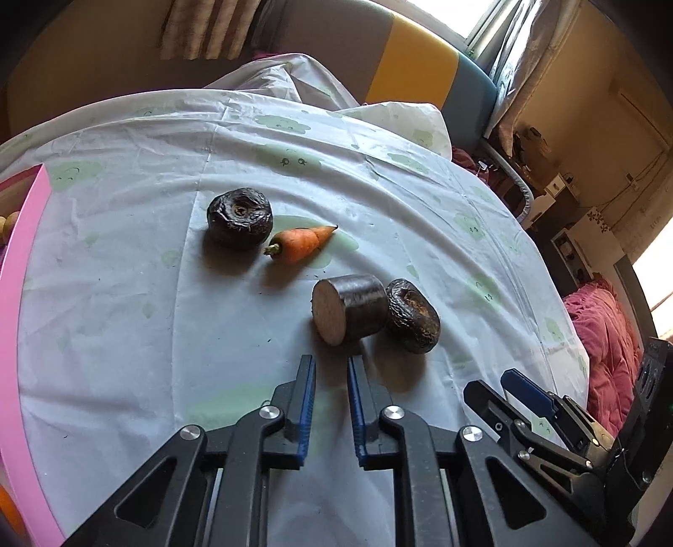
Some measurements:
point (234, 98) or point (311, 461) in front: Point (311, 461)
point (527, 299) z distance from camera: 0.27 m
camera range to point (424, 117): 0.48 m
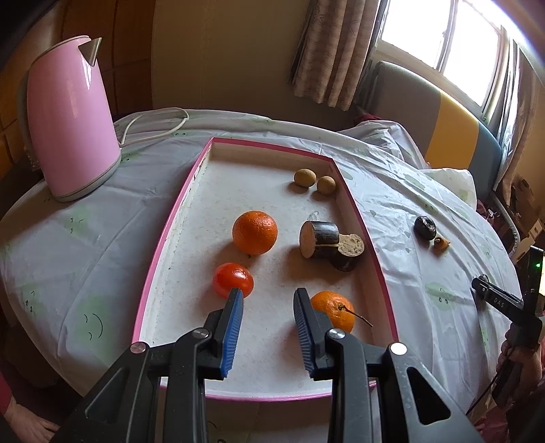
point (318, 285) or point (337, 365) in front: Point (337, 365)
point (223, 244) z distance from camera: 0.19 m
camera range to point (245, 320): 0.15 m
